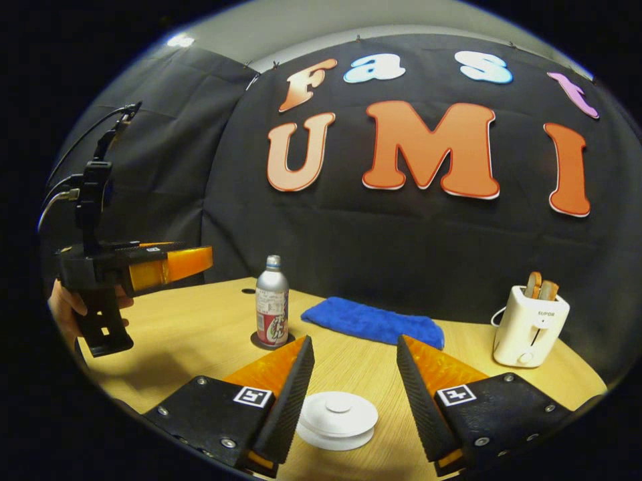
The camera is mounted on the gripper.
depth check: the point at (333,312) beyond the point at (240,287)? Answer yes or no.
No.
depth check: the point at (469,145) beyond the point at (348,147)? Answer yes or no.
No.
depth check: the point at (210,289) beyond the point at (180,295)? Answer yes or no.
Yes.
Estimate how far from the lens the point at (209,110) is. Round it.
The range from the camera to the point at (209,110) is 36 inches.
